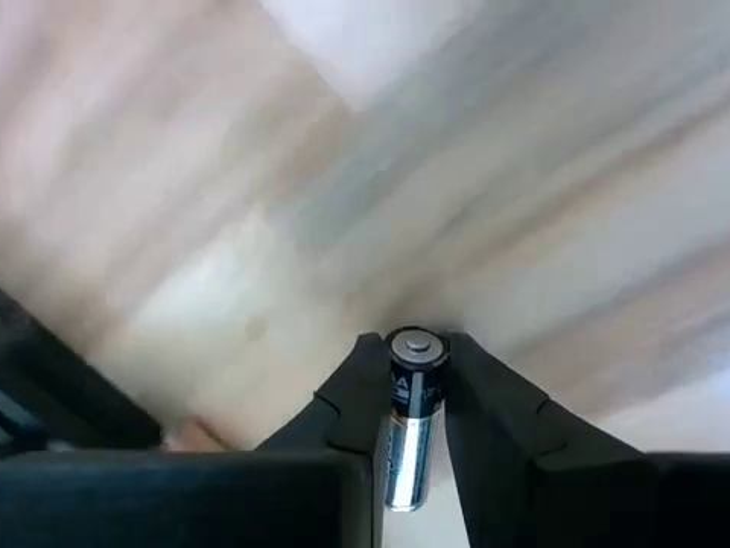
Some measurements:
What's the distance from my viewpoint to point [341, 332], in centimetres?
12.2 cm.
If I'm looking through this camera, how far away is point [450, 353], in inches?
3.8 in.
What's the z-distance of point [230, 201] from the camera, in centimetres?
10.9 cm.
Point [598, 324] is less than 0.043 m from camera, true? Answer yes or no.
No.
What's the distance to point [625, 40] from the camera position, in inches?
3.0 in.
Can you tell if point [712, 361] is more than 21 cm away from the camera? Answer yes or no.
No.
